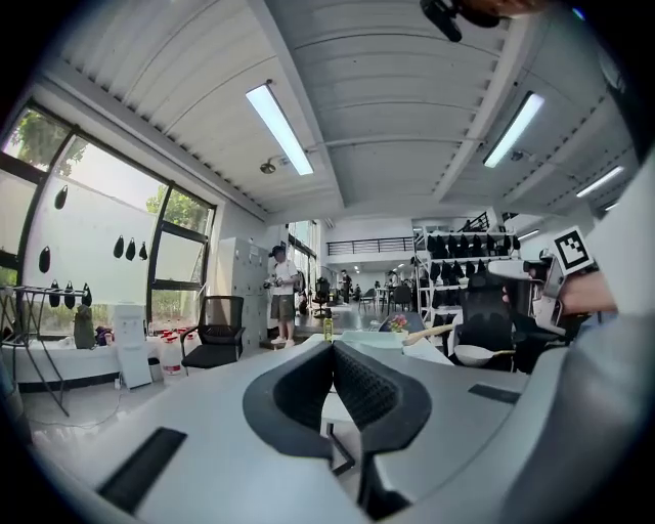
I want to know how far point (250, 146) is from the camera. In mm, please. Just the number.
1648
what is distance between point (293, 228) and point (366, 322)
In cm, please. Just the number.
370.3
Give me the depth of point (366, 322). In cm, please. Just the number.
323.8
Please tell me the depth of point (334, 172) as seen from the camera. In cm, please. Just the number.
202.6
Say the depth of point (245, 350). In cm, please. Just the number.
210.6
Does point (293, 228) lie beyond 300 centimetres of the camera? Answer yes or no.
Yes.
